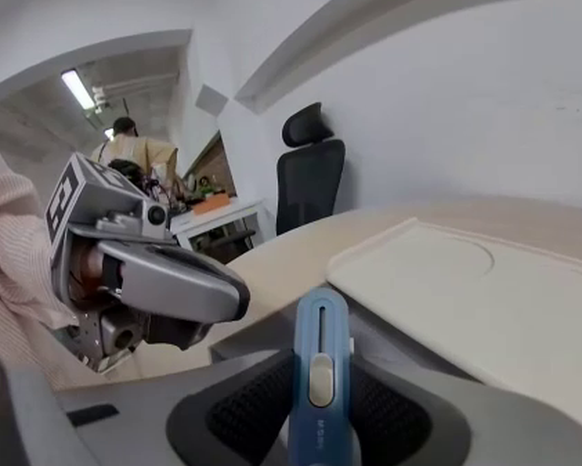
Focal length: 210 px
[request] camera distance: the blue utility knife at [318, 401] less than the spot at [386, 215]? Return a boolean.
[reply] true
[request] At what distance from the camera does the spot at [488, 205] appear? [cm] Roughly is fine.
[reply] about 41 centimetres
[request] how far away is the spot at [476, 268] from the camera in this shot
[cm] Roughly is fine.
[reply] about 13 centimetres
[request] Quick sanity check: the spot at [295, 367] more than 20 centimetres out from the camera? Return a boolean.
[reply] false
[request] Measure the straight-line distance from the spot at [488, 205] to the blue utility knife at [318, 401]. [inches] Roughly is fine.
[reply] about 25 inches
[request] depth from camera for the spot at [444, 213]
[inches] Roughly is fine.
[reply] about 18 inches
